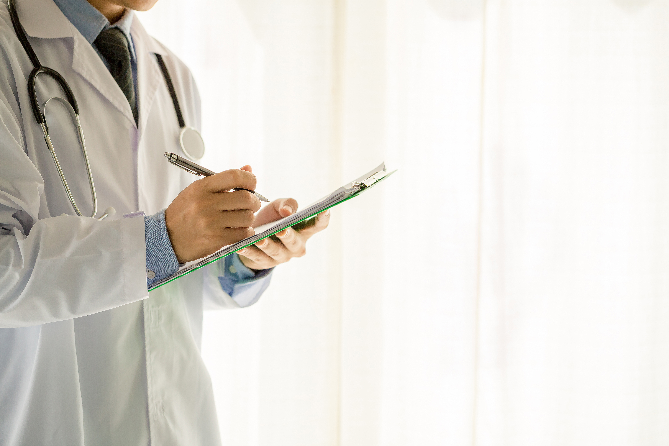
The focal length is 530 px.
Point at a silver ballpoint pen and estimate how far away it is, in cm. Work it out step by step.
Location: (200, 170)
Opposite edges: (165, 154), (268, 200)
Size in pixels = √((268 - 165)² + (200 - 154)²) = 113 px
Physical size ≈ 13.3 cm
Distance = focal length · physical size / size in pixels = 530 · 13.3 / 113 = 62.4 cm
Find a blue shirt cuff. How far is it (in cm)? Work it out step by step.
Location: (158, 249)
Opposite edges: (155, 214), (160, 279)
Size in pixels = √((160 - 155)² + (279 - 214)²) = 65 px
Physical size ≈ 7.5 cm
Distance = focal length · physical size / size in pixels = 530 · 7.5 / 65 = 61.2 cm
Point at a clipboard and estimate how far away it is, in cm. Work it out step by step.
Location: (289, 220)
Opposite edges: (148, 289), (395, 170)
Size in pixels = √((395 - 148)² + (289 - 170)²) = 274 px
Physical size ≈ 29.8 cm
Distance = focal length · physical size / size in pixels = 530 · 29.8 / 274 = 57.6 cm
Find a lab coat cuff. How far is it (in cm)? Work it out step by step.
Location: (133, 259)
Opposite edges: (132, 218), (134, 300)
Size in pixels = √((134 - 132)² + (300 - 218)²) = 82 px
Physical size ≈ 9.4 cm
Distance = focal length · physical size / size in pixels = 530 · 9.4 / 82 = 60.8 cm
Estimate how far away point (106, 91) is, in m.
0.73
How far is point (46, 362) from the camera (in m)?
0.65
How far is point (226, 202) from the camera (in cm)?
58.6
